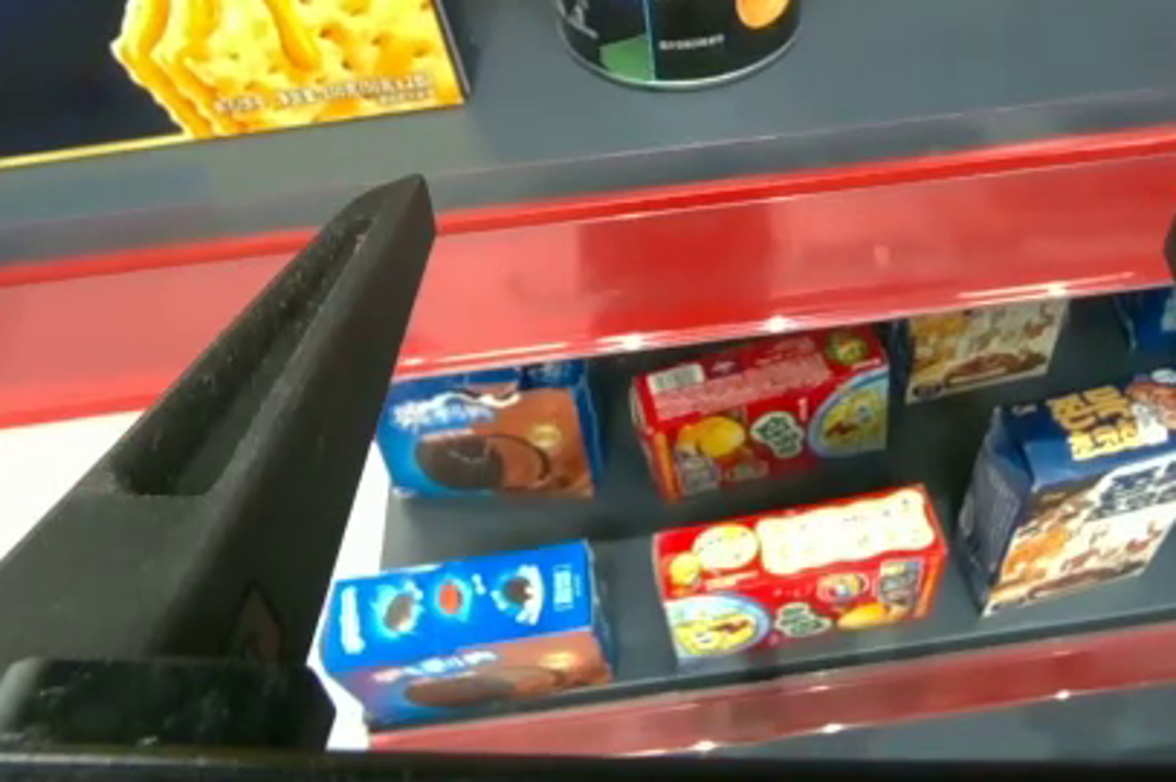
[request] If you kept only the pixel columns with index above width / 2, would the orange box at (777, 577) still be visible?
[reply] yes
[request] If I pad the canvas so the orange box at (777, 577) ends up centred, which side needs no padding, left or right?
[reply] left
